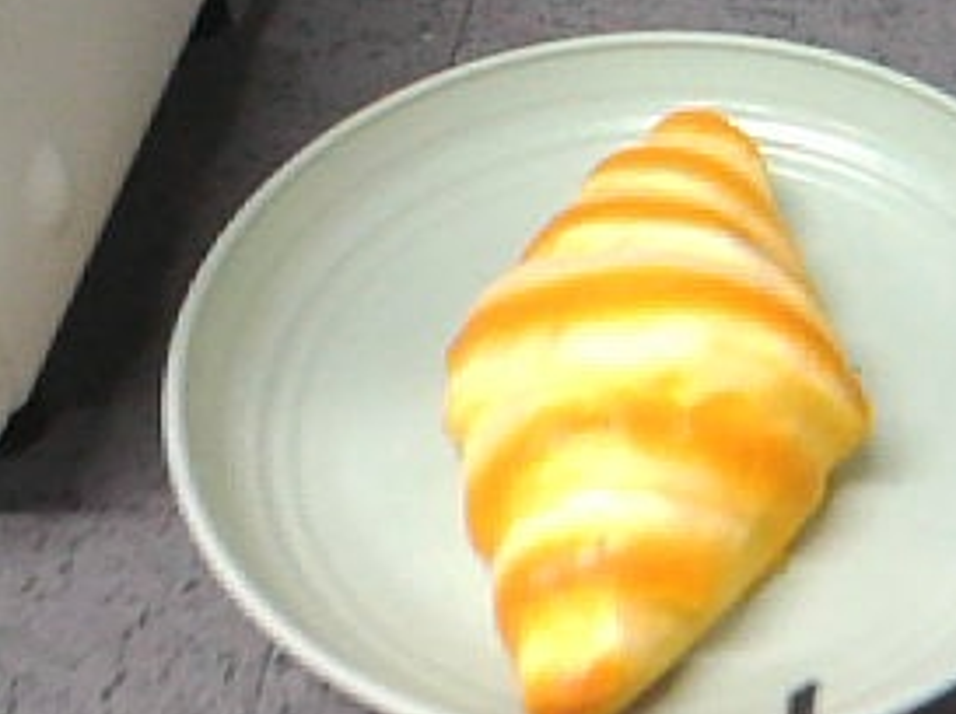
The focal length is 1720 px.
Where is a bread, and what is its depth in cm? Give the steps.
Location: (660, 407)
Edge pixels: (494, 283), (776, 566)
Span in pixels = sqrt((776 - 494)**2 + (566 - 283)**2) = 400 px
Real span ~ 7.8 cm
Distance = focal length * real span / span in pixels = 1720 * 7.8 / 400 = 33.5 cm
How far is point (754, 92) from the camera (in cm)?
41.4
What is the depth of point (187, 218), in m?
0.413
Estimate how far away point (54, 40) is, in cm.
33.5
